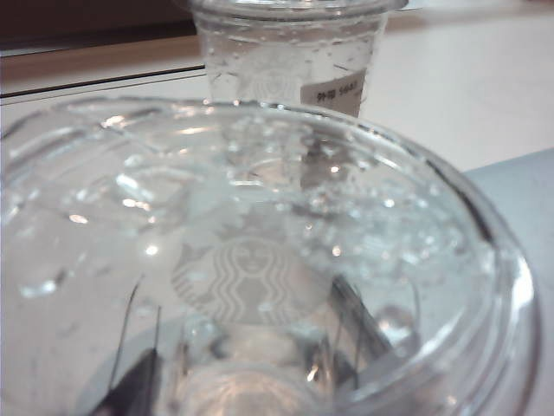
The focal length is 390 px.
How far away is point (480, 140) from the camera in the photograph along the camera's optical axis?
31.0cm

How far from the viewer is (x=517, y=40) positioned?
537 mm

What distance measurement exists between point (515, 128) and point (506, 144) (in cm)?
3.2

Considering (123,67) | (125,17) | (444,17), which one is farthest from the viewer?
(444,17)

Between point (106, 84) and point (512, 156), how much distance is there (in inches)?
14.67

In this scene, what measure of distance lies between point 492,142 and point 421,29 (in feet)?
1.126

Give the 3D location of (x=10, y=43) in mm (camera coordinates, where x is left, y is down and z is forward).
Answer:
(316, -191, 452)

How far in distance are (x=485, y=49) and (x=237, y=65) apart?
1.501 feet

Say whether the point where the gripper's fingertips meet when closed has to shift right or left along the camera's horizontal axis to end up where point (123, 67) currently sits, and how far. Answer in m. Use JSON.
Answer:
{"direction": "left", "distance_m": 0.170}

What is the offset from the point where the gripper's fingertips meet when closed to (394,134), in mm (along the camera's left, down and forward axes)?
(-93, -94, 203)

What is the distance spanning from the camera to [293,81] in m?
0.157

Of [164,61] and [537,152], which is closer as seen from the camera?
[537,152]

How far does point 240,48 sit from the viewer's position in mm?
156

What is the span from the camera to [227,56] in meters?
0.161

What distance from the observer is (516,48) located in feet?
1.664

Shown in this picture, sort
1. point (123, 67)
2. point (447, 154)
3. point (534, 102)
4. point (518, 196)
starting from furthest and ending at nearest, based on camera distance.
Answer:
point (123, 67) → point (534, 102) → point (447, 154) → point (518, 196)

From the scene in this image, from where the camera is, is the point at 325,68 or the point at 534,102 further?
the point at 534,102

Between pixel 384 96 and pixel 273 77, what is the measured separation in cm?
24.8

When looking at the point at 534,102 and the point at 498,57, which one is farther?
the point at 498,57

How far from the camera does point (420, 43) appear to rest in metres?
0.519

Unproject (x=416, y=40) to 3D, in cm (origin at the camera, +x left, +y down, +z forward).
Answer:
(-17.8, -22.6, 53.0)

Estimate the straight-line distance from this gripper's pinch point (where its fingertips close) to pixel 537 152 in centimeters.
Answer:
23.8

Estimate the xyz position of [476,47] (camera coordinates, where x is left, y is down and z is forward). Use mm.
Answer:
(-248, -209, 510)

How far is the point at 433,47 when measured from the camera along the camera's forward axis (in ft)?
1.669

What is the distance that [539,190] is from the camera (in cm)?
21.5

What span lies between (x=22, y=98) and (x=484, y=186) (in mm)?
399
